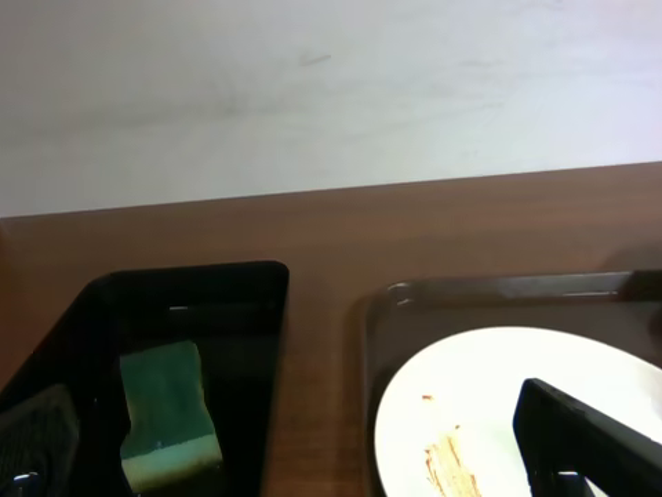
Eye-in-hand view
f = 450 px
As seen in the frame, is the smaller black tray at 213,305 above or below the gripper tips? Above
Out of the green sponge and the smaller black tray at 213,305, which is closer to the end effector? The green sponge
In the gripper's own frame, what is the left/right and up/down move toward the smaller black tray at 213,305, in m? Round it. Left: 0.08 metres / down: 0.16 metres
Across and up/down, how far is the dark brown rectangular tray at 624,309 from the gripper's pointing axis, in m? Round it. Right: 0.25 metres / down: 0.12 metres
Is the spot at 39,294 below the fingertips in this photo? No
